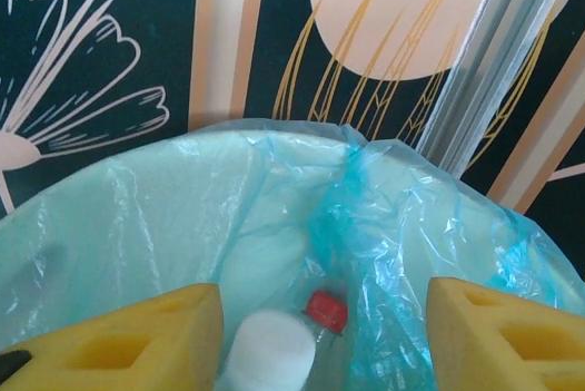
Given the wrist camera frame, should the end effector be moved up or down to point directly at the red-capped bottle seen at (328,312)? Should be down.
which way to nudge the arm for the bin seen at (170,204), left or right Going by the photo, left.
How big is the sideways gap from the hand to the red-capped bottle seen at (328,312), and which way? A rough figure will do. For the red-capped bottle seen at (328,312): 6mm to the right.
How much reach is still needed along the approach axis to get level with the bin seen at (170,204)? A rough figure will do. Estimated 112mm.
how far do I still have to push forward to be even with the red-capped bottle seen at (328,312)
A rough figure will do. Around 112mm to go.
